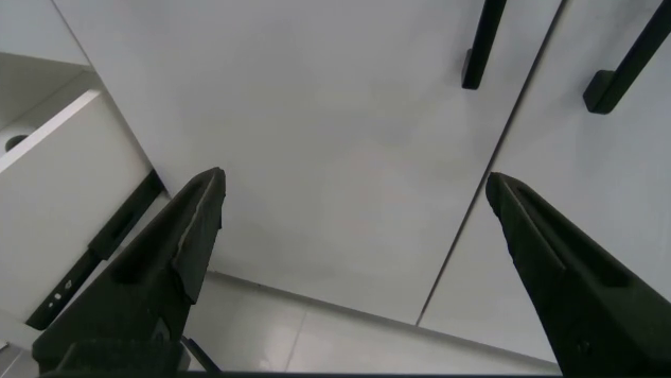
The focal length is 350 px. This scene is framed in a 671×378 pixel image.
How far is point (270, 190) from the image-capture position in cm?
41.6

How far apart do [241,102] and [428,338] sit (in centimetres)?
56.8

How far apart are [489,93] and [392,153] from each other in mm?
97

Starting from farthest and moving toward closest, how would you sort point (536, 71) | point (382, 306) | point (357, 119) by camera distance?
point (382, 306) → point (357, 119) → point (536, 71)

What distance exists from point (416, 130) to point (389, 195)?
0.299ft

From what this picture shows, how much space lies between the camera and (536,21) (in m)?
0.211

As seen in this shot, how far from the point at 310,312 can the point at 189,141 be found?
1.510 feet

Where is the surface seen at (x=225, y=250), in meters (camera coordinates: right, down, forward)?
(-0.185, 0.103, 0.583)

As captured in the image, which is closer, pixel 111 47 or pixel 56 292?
pixel 111 47

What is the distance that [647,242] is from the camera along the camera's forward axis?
310 millimetres

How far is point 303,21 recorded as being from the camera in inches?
9.85

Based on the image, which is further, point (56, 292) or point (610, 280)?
point (56, 292)

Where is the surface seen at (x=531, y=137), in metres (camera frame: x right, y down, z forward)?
(0.151, -0.040, 0.268)

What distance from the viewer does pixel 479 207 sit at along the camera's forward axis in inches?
13.31

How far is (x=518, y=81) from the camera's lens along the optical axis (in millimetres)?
239

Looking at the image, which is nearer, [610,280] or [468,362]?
[610,280]

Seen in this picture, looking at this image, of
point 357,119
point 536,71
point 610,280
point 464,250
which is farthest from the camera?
point 464,250

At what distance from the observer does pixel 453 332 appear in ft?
1.829

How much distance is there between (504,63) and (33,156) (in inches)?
17.66

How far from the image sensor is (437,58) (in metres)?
0.245

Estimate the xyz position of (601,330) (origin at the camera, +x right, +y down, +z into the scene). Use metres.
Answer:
(0.056, 0.030, 0.074)

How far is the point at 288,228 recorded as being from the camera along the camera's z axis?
1.541ft

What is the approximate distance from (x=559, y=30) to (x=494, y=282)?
305 millimetres
